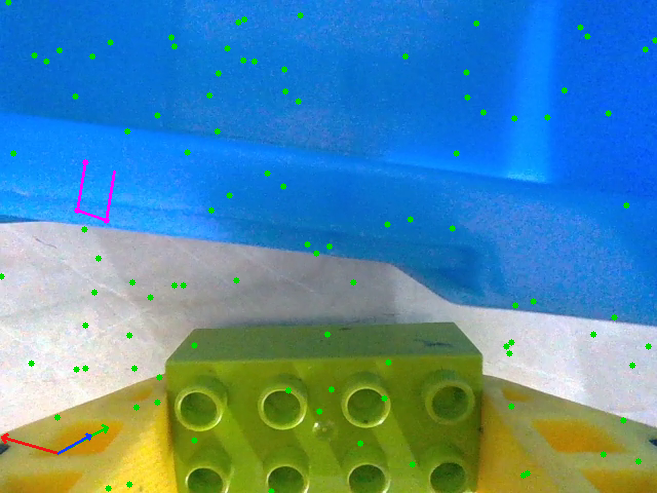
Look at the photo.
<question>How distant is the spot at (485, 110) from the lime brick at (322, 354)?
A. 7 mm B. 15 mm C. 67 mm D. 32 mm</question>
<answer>C.</answer>
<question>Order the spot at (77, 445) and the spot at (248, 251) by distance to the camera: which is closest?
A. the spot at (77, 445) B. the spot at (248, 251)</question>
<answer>A.</answer>
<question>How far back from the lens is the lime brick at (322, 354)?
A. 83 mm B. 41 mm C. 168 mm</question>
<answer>A.</answer>
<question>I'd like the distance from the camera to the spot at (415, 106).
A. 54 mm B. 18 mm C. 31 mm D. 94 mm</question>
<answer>D.</answer>
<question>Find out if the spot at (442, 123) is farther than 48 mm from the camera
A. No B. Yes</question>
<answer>B.</answer>
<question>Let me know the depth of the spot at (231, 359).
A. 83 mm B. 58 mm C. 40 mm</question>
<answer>A.</answer>
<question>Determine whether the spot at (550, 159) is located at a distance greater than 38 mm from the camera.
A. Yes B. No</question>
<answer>A.</answer>
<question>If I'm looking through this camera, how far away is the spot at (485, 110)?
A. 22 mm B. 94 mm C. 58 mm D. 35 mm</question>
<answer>B.</answer>
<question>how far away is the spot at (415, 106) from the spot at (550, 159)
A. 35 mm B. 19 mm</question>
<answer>A.</answer>
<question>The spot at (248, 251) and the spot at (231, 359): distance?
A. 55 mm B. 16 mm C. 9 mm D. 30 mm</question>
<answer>D.</answer>
